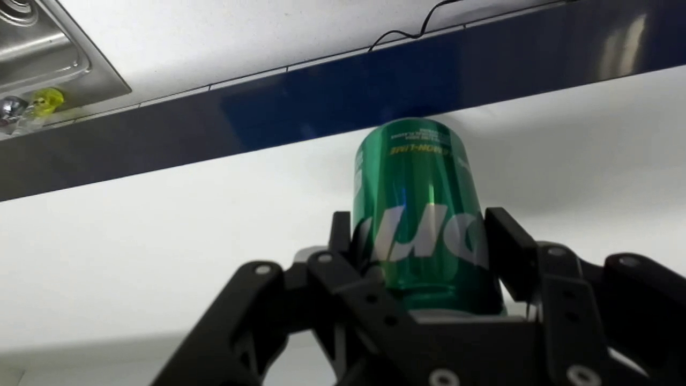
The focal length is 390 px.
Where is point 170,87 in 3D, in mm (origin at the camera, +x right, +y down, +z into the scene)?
(-436, -263, 977)

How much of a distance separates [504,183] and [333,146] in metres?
0.109

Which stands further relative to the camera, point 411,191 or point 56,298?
point 56,298

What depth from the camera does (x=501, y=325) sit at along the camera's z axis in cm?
9.5

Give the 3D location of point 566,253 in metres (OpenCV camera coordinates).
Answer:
(0.069, 0.019, 0.123)

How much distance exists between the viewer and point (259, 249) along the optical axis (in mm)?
295

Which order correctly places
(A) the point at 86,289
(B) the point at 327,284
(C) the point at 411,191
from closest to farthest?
(B) the point at 327,284
(C) the point at 411,191
(A) the point at 86,289

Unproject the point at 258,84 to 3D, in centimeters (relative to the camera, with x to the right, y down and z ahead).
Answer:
(-5.9, -7.4, 26.6)

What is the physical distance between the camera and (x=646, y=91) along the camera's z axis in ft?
0.622

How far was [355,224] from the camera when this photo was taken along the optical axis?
0.540 ft

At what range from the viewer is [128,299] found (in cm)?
36.8

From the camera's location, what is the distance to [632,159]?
0.734 feet

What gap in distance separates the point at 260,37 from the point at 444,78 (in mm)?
746

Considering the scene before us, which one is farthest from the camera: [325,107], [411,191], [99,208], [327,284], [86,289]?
[86,289]

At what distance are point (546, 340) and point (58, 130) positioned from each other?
0.351 meters

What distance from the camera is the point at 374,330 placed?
8.5cm

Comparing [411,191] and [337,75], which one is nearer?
[411,191]

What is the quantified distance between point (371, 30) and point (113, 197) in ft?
2.353

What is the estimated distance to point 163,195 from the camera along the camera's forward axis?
0.250 meters

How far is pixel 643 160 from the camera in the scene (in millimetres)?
223

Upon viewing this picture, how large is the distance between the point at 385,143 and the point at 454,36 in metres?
0.109

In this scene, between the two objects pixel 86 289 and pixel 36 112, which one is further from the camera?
pixel 36 112

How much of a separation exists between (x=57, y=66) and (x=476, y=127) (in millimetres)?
1119
